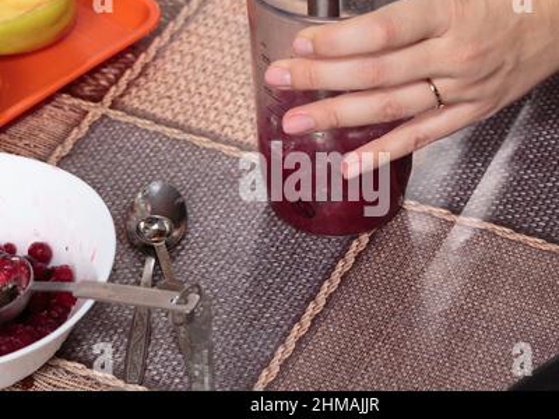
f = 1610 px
(1) Tell me how far into the scene point (526, 253) sits, measured from the camera. Measure in mm. Digits only.
Solution: 947
(2) Tell me how far into the scene the metal spoon at (167, 235) sits, measured from the camera. Measure in mm. Digits only.
Solution: 942
(3) Tell me how far into the scene point (48, 97) sits, measured from the camera. Measure in mm. Digits only.
Solution: 1049
(4) Tell me how far into the scene point (246, 105) sits, measured from the camera. Measure in mm. Digits only.
Solution: 1046
